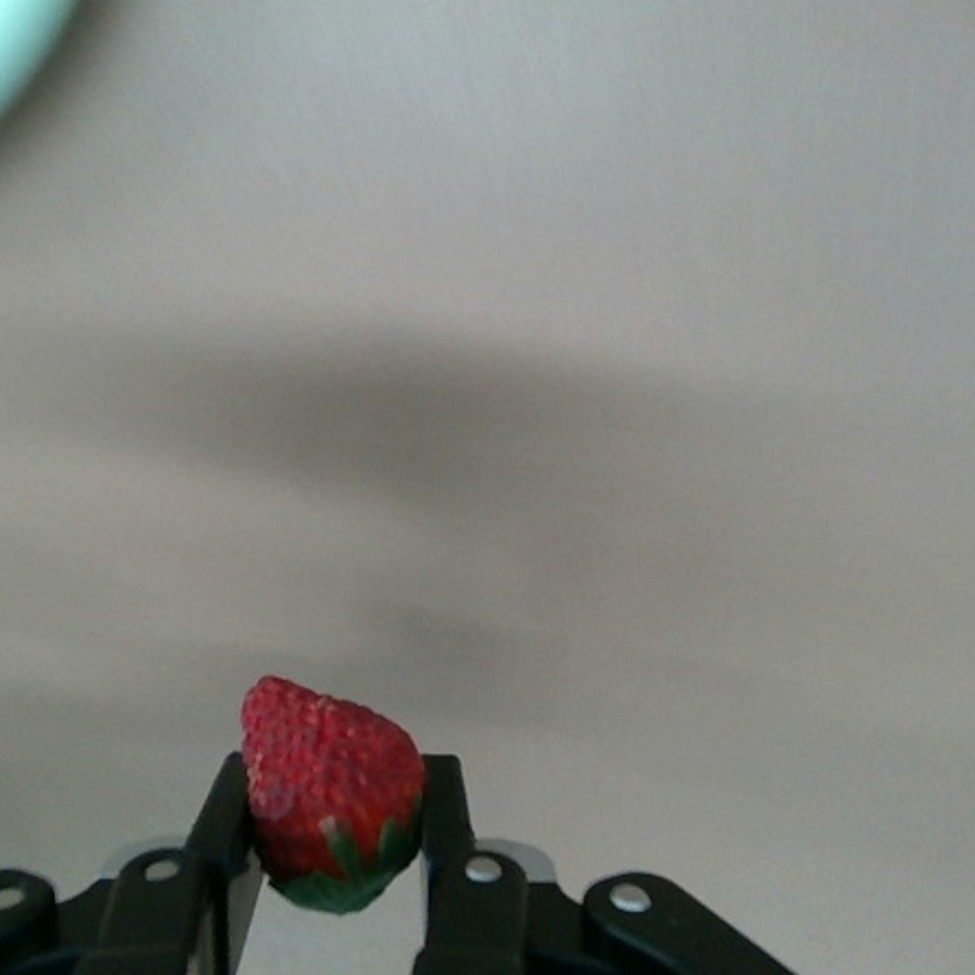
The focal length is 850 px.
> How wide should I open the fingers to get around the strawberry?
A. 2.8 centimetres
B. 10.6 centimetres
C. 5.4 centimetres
A
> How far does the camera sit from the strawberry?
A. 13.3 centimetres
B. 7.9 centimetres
A
